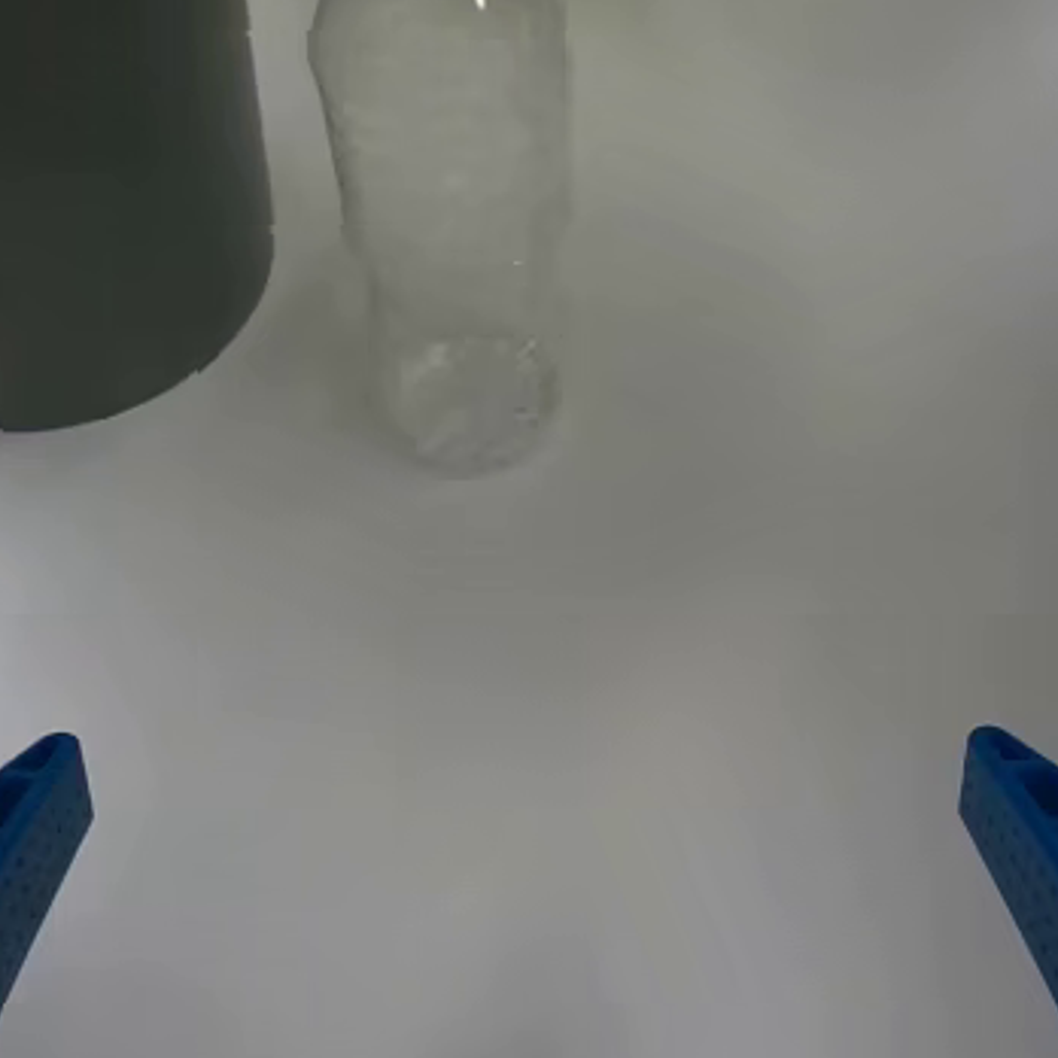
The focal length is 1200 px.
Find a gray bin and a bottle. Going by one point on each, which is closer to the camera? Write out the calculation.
Gray bin: pixel (34, 126), depth ≈ 30.8 cm
Bottle: pixel (439, 65), depth ≈ 26.9 cm
Depths: 26.9 < 30.8
Closer to the camera: bottle
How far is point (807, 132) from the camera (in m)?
0.496
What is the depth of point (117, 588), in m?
0.377
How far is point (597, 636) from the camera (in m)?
0.367
